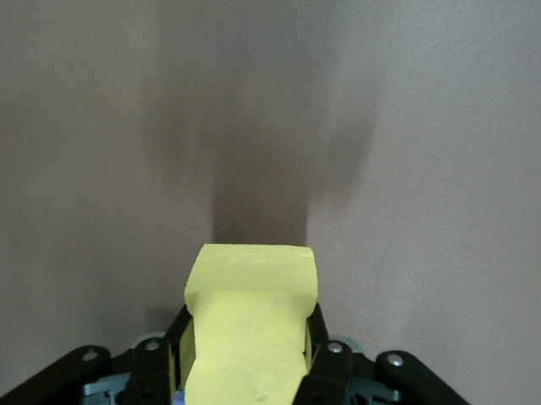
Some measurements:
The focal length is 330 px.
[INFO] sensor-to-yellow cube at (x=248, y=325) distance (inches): 5.5
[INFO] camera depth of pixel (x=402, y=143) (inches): 7.8
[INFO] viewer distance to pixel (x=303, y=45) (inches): 7.7
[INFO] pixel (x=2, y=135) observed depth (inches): 9.3
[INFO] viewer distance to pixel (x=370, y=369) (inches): 4.3
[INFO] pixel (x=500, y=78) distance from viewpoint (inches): 7.2
